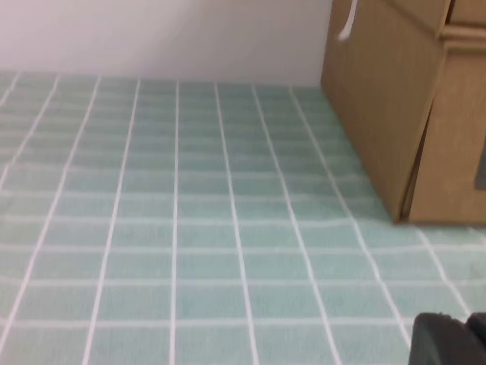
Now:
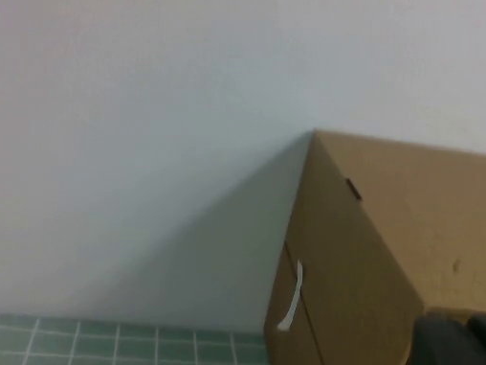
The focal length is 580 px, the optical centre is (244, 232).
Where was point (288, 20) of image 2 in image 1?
out of view
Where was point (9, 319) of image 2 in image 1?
[71, 84]
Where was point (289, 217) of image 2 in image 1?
out of view
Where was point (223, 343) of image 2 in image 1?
[282, 95]
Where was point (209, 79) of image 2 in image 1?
out of view
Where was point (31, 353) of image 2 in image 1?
[97, 101]
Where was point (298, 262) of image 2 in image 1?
out of view
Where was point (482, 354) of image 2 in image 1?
on the gripper
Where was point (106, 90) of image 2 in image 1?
out of view
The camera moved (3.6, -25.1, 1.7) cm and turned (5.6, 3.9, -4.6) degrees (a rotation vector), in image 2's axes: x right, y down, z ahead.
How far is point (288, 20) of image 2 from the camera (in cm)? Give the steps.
Match in image 1: out of view, so can't triangulate
Depth by eye ≈ 57.5 cm
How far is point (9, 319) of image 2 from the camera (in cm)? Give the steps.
Match in image 1: (71, 84)
Lens distortion: small
Corrected for the turn = (71, 84) rotated by (-5.6, -3.9, 4.6) degrees = (42, 126)
Shift in y = 126 − 319 = -193 px
Pixels from centre = 126 − 232 = -106 px
Depth = (focal length × move down − pixels from centre × move ahead) ÷ shift = (580 × (-25.1) − (-106) × 1.7) ÷ (-193) = (-14558 − (-180.2)) ÷ (-193) = -14377.8 ÷ (-193) = 74.5 cm
